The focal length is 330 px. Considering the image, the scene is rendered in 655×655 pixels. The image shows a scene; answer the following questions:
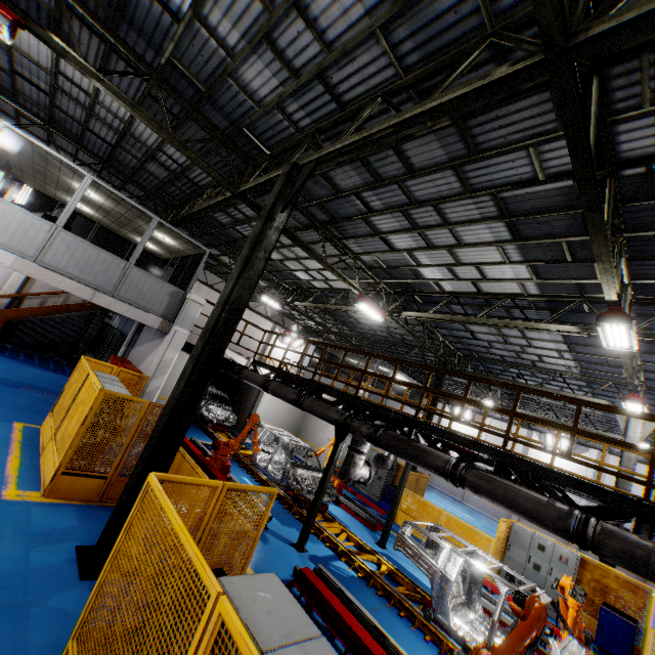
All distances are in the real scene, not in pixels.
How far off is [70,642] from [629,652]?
1437 centimetres

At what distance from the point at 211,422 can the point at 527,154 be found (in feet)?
57.8

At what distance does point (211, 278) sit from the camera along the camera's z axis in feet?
79.5

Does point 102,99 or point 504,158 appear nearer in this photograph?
point 504,158

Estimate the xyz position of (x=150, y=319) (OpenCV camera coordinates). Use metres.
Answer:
(-6.00, -0.26, 11.12)

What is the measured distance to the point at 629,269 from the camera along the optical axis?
7609mm

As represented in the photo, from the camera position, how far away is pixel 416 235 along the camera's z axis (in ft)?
31.8

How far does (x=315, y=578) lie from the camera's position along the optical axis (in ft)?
20.6

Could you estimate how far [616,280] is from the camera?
666cm

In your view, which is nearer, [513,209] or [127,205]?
[513,209]

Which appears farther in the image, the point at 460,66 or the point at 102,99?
the point at 102,99

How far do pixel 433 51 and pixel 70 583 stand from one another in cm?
952

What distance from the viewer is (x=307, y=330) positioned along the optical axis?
97.7ft

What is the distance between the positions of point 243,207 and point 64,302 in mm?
13899

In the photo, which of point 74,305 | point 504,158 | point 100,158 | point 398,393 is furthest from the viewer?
point 398,393

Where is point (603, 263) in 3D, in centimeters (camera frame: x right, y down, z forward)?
(511, -118, 606)

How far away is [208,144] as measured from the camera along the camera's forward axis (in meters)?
9.47

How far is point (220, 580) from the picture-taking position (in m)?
2.58

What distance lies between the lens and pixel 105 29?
271 inches

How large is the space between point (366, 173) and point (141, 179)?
10599 mm

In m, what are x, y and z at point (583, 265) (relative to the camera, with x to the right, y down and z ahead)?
(6.33, -1.53, 8.09)

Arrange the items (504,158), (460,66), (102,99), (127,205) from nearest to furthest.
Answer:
1. (460,66)
2. (504,158)
3. (102,99)
4. (127,205)

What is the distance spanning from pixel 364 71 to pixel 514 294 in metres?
8.01
